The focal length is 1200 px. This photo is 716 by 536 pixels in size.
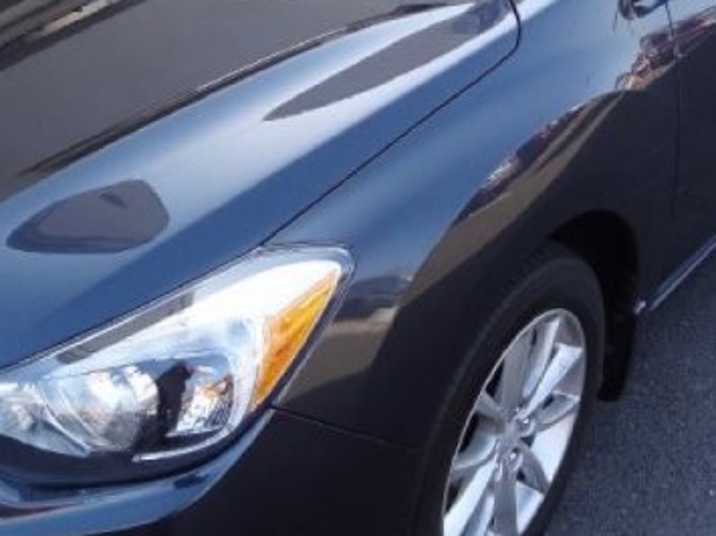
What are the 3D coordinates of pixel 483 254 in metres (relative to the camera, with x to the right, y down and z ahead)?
(0.20, -0.02, 1.95)

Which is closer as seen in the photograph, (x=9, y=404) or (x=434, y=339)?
(x=9, y=404)

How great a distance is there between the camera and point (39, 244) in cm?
166

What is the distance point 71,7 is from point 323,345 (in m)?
0.92

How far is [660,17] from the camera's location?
94.0 inches

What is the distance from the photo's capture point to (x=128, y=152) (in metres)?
1.81

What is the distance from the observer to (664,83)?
2.39 metres

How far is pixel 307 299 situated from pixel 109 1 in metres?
0.86

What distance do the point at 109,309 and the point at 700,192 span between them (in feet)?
5.14

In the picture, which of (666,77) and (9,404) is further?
(666,77)

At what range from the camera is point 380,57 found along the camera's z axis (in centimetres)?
202

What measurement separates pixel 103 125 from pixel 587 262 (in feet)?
3.46

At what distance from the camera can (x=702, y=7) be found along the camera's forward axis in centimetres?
251

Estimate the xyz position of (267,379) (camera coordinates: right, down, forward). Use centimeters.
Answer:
(-13, 15, 166)

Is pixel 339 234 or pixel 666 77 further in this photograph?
pixel 666 77

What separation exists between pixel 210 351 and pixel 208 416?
0.09 meters

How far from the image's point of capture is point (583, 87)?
217cm

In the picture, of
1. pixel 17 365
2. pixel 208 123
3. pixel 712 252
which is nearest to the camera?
pixel 17 365

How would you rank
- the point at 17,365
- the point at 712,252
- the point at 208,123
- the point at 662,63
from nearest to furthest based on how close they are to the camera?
the point at 17,365 → the point at 208,123 → the point at 662,63 → the point at 712,252

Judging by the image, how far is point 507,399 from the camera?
7.40ft

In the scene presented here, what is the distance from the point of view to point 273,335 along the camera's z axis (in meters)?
1.67

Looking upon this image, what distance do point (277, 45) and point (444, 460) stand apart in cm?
75

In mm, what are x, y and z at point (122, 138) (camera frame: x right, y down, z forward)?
(-367, -202, 1841)
